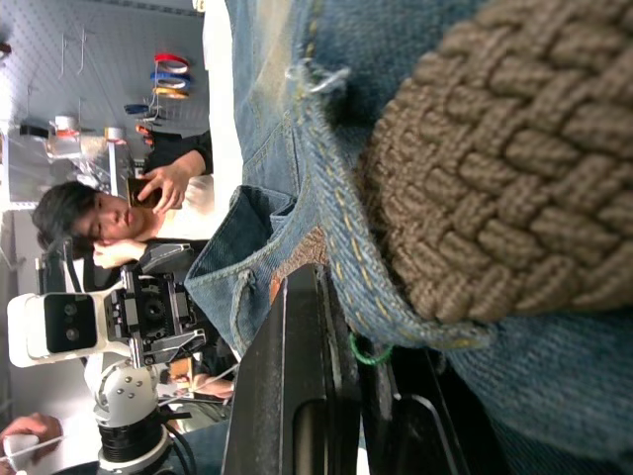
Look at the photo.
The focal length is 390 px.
(1) Which is closer: point (28, 49), point (345, 74)?
Solution: That would be point (345, 74).
(2) What distance separates point (350, 298) from the camera (cm)?
Solution: It's 6.2 centimetres away.
(3) Taking depth into account, what's the distance between point (28, 49) and point (367, 347) (cm)?
Solution: The distance is about 121.4 centimetres.
(4) Point (367, 347): more than 10 centimetres from the lens or not? Reply YES or NO.
Solution: NO
(5) How far back from the lens is point (413, 392) (cm)?
Solution: About 5.9 centimetres from the camera.
(6) Would point (374, 460) be more than 4 centimetres from the camera in this shot? Reply YES or NO.
Solution: YES
(7) Let me know the depth of point (352, 192). [cm]
Solution: It's about 6.2 centimetres away.
(8) How far does point (352, 192) sit from point (374, 460) (cm)?
Solution: Approximately 4.3 centimetres.
